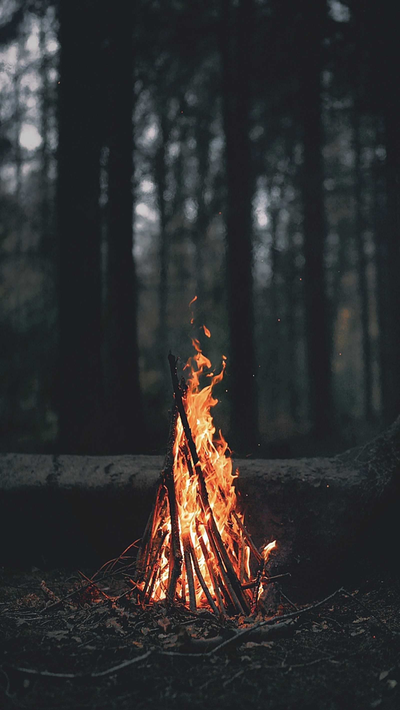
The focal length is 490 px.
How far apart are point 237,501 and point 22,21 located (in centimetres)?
971

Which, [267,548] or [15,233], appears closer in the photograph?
[267,548]

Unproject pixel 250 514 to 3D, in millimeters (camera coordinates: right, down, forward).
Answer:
(408, 1290, 3930)

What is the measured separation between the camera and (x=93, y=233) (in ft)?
23.6

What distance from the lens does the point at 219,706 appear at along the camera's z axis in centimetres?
211

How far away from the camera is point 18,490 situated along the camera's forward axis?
426cm

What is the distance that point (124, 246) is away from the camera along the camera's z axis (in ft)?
26.6

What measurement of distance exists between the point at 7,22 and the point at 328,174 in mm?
8214

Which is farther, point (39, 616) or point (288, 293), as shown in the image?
point (288, 293)

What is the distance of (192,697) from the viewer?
2.17m

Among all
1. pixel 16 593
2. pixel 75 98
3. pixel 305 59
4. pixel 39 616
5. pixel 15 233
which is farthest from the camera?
pixel 15 233

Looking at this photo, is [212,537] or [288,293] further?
[288,293]

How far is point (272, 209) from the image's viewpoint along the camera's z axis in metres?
13.8

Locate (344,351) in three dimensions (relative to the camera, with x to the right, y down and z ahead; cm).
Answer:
(721, -19, 2427)

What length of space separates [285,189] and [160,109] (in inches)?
151

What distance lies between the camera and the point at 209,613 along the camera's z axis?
286 centimetres

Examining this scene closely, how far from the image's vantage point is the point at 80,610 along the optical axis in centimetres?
310

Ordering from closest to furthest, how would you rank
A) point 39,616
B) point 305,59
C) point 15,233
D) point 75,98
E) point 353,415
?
point 39,616
point 75,98
point 305,59
point 15,233
point 353,415

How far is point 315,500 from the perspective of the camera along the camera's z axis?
3.84 meters

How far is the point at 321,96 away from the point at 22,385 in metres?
9.75

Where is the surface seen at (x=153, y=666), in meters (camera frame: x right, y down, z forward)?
(-0.23, 1.54, 2.40)

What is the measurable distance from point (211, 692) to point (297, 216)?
13548 mm

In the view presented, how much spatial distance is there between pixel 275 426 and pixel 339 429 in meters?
1.71
